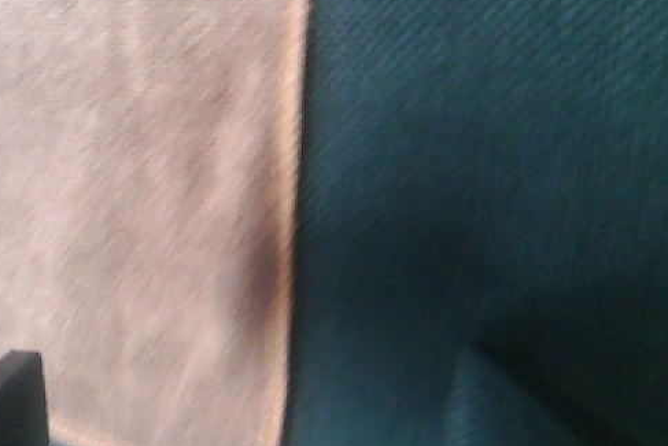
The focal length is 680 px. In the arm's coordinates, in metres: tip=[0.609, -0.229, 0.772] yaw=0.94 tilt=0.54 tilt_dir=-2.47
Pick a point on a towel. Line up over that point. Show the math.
Towel: pixel (66, 176)
Going straight down, the gripper lands at: (312, 338)
Offset right in the image ≈ -0.069 m
Offset up in the image ≈ 0.029 m
Image right, in the arm's axes = (cos(yaw), sin(yaw)) = (cos(0.94), sin(0.94)) = (0.590, 0.808)
Image up, in the arm's axes = (-sin(yaw), cos(yaw)) = (-0.808, 0.590)
Move = offset right × image right + offset up × image up = -0.069 × (0.590, 0.808) + 0.029 × (-0.808, 0.590) = (-0.064, -0.039) m
Target = tip + move = (0.609, -0.229) + (-0.064, -0.039) = (0.545, -0.268) m
Distance to move = √((-0.064)² + (-0.039)²) = 0.075 m
Lined up already (within 0.02 m)? 0.075 ≥ 0.02, so no
